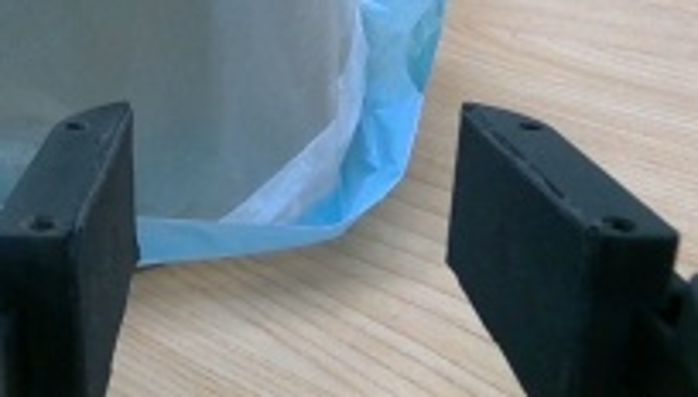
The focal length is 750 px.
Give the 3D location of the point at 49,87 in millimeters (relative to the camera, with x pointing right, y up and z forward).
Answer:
(-81, 30, 190)

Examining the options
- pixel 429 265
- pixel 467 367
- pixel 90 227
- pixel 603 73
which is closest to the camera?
pixel 90 227

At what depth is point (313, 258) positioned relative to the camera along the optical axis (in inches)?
9.21

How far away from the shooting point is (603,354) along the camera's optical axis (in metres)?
0.08

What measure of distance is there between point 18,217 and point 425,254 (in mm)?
165

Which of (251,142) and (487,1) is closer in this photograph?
(251,142)

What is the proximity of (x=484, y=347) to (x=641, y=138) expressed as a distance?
9.8cm

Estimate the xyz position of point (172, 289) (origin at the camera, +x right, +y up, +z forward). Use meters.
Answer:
(-0.055, -0.028, 0.232)

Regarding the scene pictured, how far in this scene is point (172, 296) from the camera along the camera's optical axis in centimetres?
22.9

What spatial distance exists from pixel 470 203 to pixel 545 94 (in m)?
0.19

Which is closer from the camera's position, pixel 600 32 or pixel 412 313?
pixel 412 313

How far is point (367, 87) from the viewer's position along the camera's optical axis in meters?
0.21

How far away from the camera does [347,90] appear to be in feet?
0.65

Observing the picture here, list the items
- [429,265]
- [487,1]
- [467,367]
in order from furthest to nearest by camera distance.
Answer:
[487,1] → [429,265] → [467,367]

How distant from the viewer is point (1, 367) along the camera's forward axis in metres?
0.06

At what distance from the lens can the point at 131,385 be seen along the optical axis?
8.06 inches

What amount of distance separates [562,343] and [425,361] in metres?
0.12

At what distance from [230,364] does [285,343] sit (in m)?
0.02

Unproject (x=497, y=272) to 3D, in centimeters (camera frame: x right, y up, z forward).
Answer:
(1.7, -0.9, 9.5)

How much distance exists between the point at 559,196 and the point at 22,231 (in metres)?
0.06

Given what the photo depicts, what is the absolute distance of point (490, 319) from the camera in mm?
97

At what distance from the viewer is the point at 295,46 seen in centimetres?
19.1

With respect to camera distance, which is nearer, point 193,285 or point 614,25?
point 193,285
